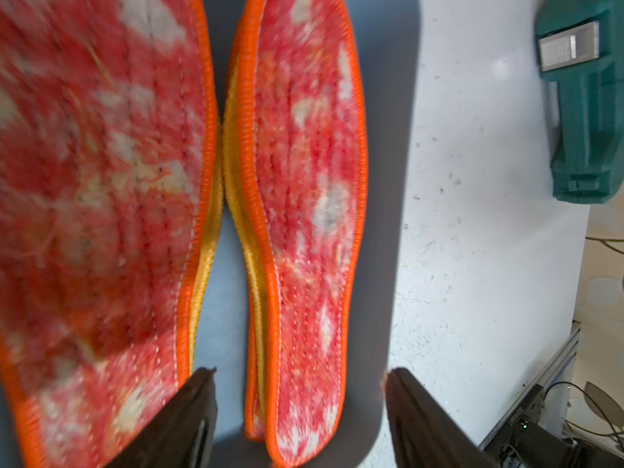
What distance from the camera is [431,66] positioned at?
20.5cm

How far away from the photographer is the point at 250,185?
4.31 inches

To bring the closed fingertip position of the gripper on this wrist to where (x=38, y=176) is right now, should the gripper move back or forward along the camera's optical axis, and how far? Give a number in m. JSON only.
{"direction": "back", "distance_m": 0.019}

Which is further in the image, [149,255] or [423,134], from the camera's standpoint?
[423,134]

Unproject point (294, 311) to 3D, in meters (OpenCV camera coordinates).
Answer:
(-0.010, 0.038, 0.139)

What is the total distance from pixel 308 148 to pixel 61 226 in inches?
3.78

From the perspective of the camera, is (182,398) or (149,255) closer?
(182,398)

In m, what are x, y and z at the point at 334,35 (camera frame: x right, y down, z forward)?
(0.010, -0.085, 0.120)

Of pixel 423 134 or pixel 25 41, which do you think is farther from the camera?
pixel 423 134

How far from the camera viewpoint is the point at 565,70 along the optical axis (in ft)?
0.91

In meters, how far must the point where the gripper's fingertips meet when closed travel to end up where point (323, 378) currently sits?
0.07

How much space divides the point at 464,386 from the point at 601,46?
1.175ft

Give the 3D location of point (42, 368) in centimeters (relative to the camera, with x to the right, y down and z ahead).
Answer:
(-9.1, 4.2, 8.5)

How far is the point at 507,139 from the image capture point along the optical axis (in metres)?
0.29

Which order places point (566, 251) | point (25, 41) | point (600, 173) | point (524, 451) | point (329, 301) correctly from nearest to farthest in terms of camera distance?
point (25, 41), point (329, 301), point (600, 173), point (524, 451), point (566, 251)

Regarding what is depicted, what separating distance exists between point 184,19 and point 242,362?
0.16m

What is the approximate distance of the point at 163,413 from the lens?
69 mm

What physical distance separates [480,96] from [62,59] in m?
0.29

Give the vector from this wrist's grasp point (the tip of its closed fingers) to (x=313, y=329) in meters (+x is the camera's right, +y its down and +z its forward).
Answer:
(0.004, 0.001, 0.055)

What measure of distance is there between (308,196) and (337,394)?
0.406ft

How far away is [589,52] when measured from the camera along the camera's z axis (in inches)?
10.09

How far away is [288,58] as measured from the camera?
0.362 ft

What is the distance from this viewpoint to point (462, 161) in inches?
9.76

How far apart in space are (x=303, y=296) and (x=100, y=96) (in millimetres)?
114

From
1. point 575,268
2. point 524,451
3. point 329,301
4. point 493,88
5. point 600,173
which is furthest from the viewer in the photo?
point 575,268

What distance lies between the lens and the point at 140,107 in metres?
0.09

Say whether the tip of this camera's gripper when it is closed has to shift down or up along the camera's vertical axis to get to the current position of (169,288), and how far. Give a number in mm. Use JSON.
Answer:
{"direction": "up", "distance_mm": 30}
